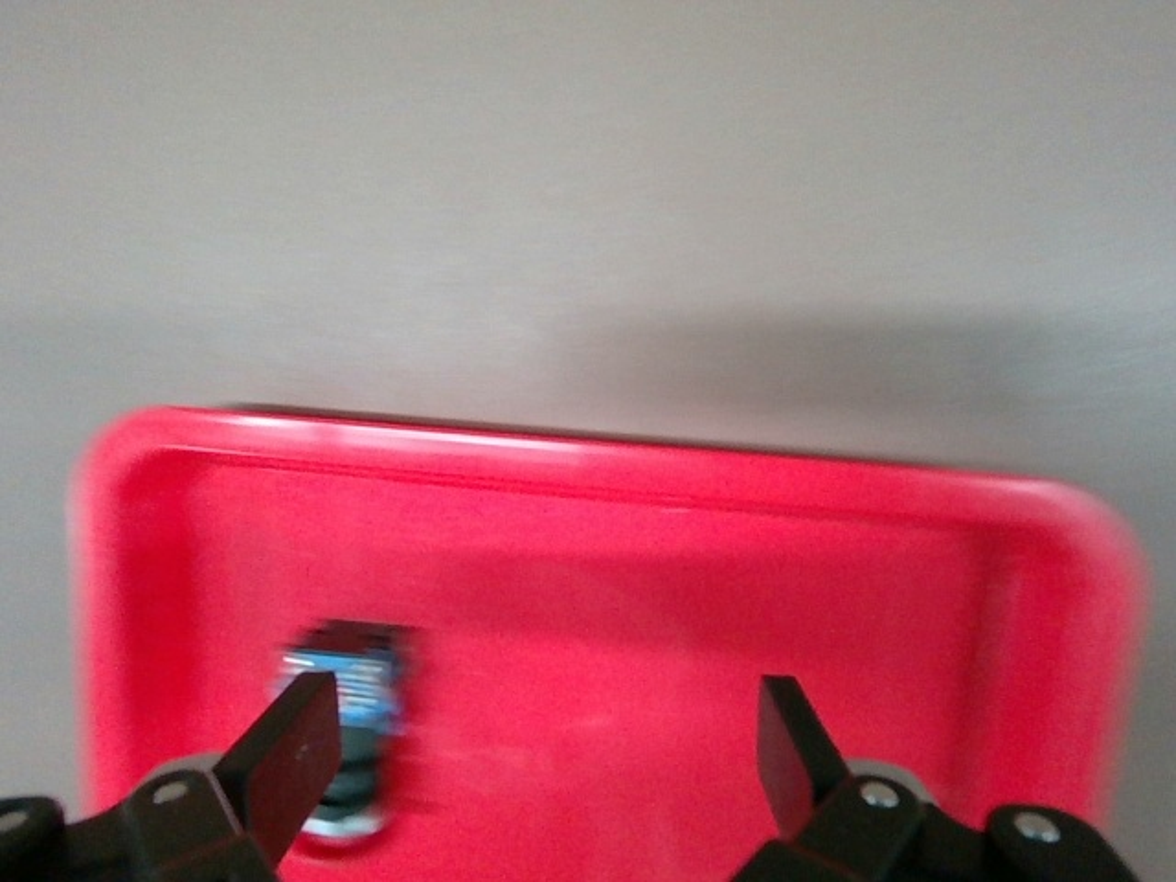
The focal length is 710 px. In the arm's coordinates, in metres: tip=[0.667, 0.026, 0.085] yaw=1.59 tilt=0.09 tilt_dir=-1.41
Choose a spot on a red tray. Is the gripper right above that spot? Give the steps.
Red tray: pixel (601, 592)
Where the gripper would land: (587, 599)
Offset right in the image ≈ 0.006 m
Offset up in the image ≈ 0.002 m
Image right, in the arm's axes = (cos(yaw), sin(yaw)) = (cos(1.59), sin(1.59)) = (-0.019, 1.000)
Image up, in the arm's axes = (-sin(yaw), cos(yaw)) = (-1.000, -0.019)
Move = offset right × image right + offset up × image up = 0.006 × (-0.019, 1.000) + 0.002 × (-1.000, -0.019) = (-0.002, 0.006) m
New position = tip + move = (0.667, 0.026) + (-0.002, 0.006) = (0.665, 0.032) m
Distance to move = √((-0.002)² + 0.006²) = 0.006 m
Lined up (within 0.02 m)? 0.006 < 0.02, so yes
